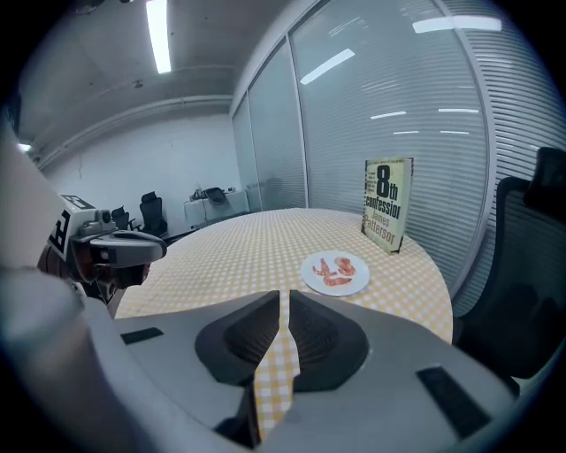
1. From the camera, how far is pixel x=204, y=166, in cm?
approx. 244.5 cm
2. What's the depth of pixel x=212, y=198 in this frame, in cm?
approx. 220.0 cm
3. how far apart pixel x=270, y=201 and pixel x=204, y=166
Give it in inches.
approx. 73.5 in
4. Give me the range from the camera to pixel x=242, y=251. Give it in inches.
approx. 16.9 in
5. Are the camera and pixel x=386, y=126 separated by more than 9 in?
yes
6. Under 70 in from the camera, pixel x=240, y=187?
no
